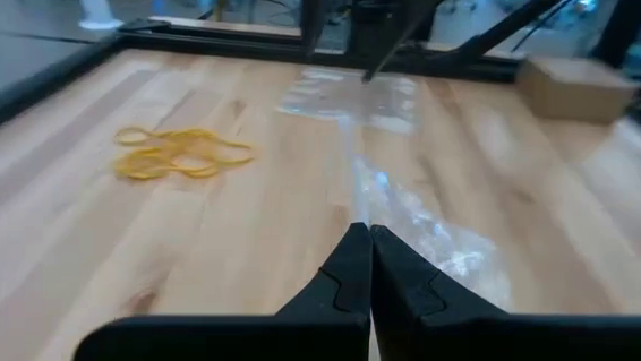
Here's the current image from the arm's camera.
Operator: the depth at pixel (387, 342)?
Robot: 0.078 m
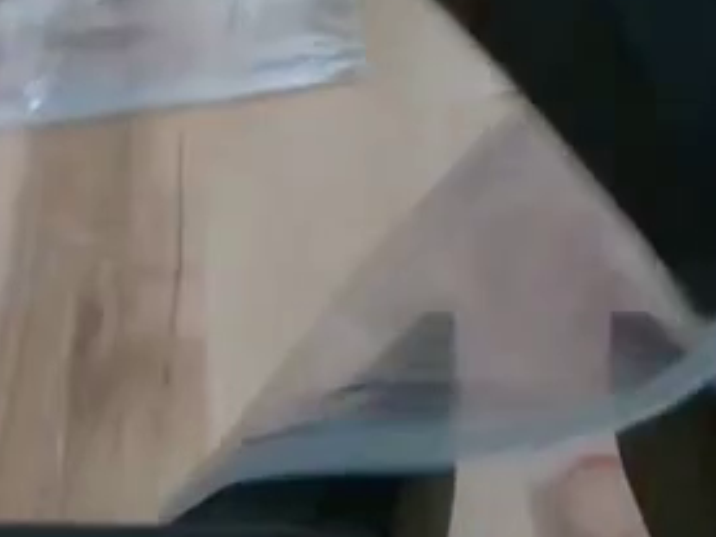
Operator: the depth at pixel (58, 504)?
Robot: 0.259 m
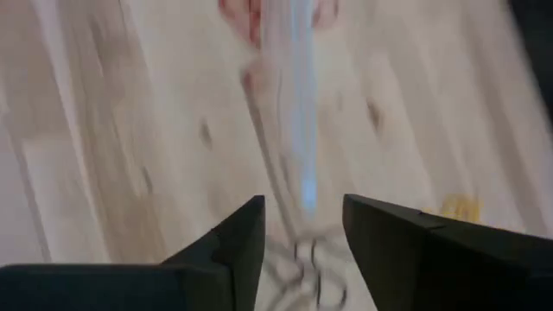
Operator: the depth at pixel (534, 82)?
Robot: 0.354 m
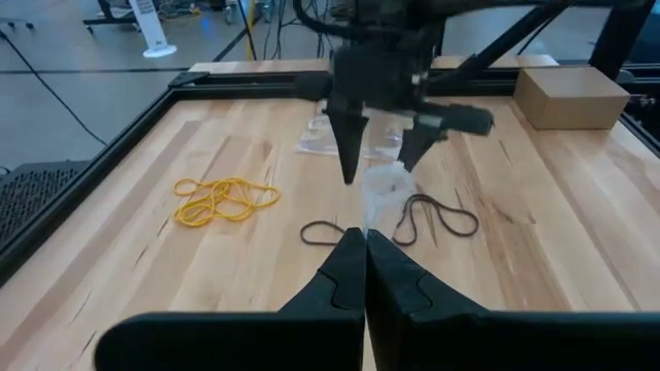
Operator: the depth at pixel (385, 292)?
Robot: 0.073 m
